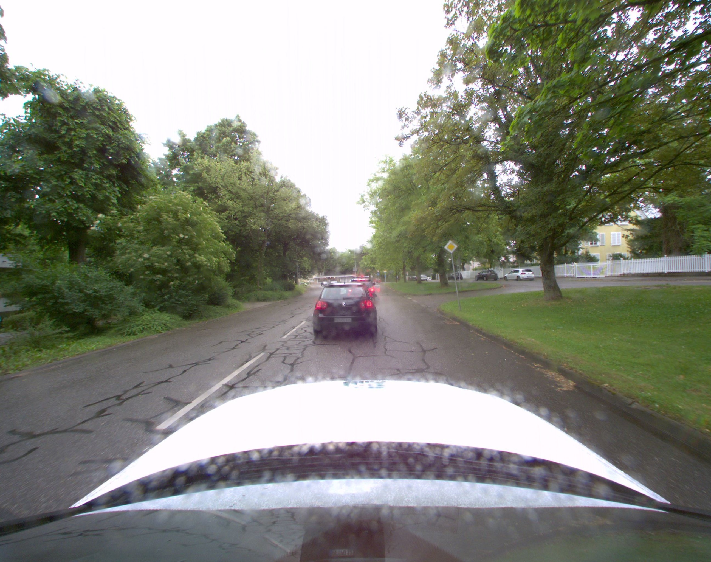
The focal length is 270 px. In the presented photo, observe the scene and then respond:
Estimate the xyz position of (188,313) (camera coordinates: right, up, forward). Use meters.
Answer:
(-7.39, -1.44, 11.44)

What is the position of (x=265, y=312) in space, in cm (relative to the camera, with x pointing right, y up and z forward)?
(-505, -174, 1421)

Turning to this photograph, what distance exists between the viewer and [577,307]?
9192 mm

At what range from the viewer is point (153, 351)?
21.4ft

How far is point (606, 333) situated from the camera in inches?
237

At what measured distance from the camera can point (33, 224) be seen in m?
11.0

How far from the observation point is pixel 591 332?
6155 millimetres

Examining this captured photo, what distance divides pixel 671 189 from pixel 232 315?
20.9 metres

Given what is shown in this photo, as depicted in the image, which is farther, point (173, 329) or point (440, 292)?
point (440, 292)

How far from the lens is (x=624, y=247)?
4013cm

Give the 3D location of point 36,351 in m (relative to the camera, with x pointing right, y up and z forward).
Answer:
(-8.30, -1.82, 6.82)

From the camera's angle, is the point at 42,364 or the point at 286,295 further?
the point at 286,295

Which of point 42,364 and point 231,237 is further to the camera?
point 231,237

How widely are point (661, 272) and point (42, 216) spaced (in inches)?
1544

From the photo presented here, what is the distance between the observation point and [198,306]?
11747mm

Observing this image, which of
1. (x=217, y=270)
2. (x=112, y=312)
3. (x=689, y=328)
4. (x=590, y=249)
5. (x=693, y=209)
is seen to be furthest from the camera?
(x=590, y=249)

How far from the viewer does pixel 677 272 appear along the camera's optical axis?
2047cm

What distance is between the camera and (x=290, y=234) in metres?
28.5

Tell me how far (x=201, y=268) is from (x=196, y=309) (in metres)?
2.18

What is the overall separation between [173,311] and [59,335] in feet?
10.4

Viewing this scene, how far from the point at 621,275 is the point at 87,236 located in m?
39.1

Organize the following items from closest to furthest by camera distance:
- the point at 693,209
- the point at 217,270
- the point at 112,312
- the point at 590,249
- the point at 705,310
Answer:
the point at 705,310 < the point at 112,312 < the point at 217,270 < the point at 693,209 < the point at 590,249

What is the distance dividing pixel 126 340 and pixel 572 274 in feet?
127
